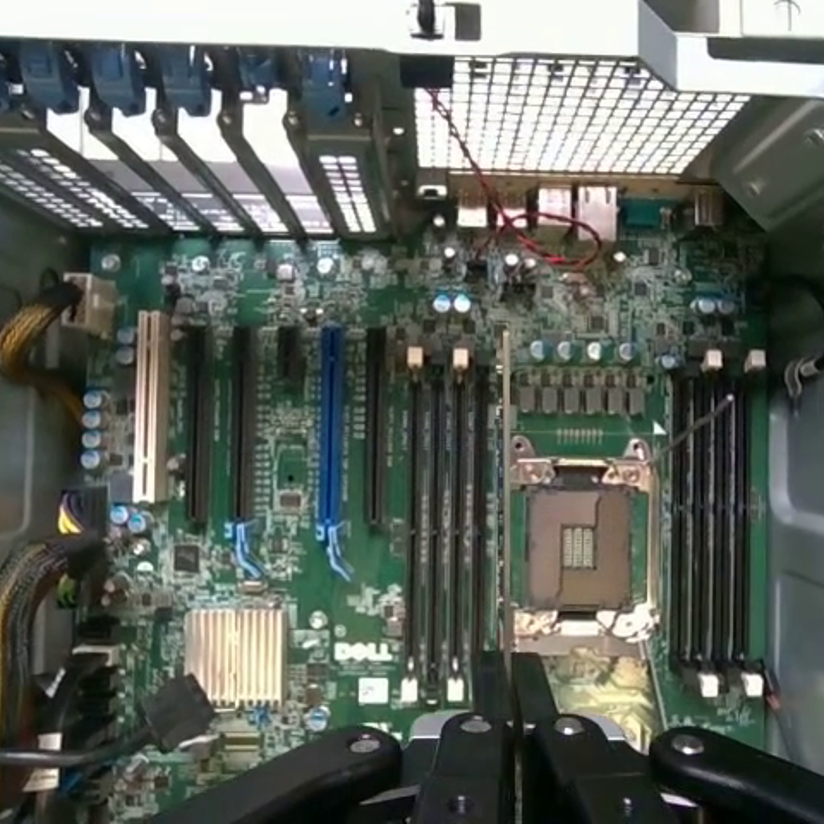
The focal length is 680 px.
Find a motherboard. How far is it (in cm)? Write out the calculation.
Position in the image: (380, 464)
Edge pixels: (110, 530), (764, 501)
Size in the image = √((764 - 110)² + (530 - 501)²) = 655 px
Actual size ≈ 30.3 cm
Depth = focal length × actual size / size in the image = 680 × 30.3 / 655 = 31.5 cm
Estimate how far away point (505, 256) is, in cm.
31.7
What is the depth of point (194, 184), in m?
0.256
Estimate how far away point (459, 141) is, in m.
0.254
